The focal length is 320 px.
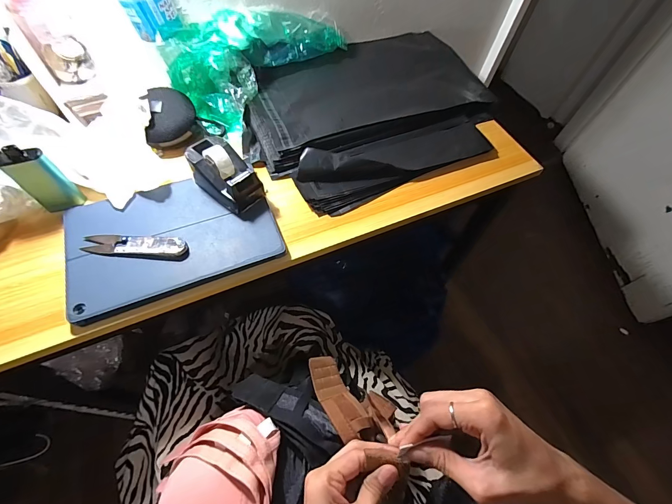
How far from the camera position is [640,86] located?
1094 millimetres

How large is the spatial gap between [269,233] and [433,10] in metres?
0.583

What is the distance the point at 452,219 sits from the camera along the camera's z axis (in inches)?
26.19

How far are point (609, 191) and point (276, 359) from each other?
136.5cm

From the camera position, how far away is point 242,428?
1.058 feet

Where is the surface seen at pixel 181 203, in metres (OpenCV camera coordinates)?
(-0.202, -0.063, 0.423)

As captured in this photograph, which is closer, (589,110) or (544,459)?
(544,459)

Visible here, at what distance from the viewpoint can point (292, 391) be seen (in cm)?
36.7

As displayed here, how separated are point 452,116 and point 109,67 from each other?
20.89 inches

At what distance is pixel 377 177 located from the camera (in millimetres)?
457

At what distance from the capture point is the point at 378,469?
270 mm

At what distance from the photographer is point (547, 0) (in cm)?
130.3

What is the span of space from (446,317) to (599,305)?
0.526 m

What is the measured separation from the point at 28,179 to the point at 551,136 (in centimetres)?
186.0

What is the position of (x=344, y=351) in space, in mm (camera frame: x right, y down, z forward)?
(14, 161, 524)

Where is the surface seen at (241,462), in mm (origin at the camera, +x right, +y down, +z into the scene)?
(-87, 195, 300)

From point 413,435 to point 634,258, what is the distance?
4.180 feet

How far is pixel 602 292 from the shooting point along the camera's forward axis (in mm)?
1126

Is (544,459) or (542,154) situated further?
(542,154)

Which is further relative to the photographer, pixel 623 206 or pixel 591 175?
pixel 591 175

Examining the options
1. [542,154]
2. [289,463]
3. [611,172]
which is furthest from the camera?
[542,154]

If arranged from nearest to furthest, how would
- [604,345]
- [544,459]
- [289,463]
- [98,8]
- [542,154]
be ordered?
[544,459] → [289,463] → [98,8] → [604,345] → [542,154]

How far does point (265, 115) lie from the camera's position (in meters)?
0.495
